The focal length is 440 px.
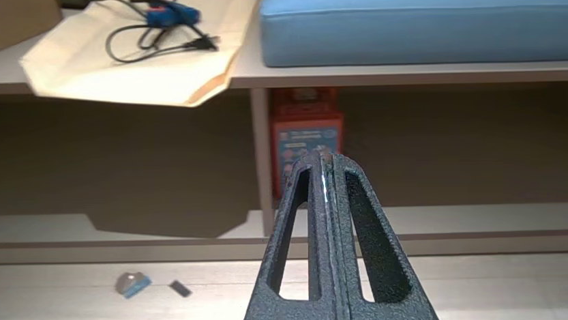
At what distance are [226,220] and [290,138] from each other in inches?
8.22

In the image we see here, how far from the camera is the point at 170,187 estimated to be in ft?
3.12

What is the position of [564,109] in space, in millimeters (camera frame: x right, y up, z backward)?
(714, 128, -1122)

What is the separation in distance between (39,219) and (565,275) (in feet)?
3.46

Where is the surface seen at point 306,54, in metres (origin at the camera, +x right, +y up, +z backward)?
(0.032, 0.145, -0.621)

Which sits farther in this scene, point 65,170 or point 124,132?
point 124,132

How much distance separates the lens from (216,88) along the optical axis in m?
0.60

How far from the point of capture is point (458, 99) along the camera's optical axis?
1.17 metres

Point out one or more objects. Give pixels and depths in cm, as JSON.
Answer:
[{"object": "shoe shelf", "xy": [462, 215], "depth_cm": 87.7}]

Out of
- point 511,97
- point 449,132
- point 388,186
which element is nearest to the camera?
point 388,186

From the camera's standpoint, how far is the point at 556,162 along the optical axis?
3.224ft

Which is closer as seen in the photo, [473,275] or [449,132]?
[473,275]

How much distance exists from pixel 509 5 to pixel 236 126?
660mm

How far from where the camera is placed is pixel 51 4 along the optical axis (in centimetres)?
73.3

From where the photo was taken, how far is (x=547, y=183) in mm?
934

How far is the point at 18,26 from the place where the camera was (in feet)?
2.31

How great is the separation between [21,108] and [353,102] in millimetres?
876

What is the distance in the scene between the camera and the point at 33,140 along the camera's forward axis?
3.534 ft
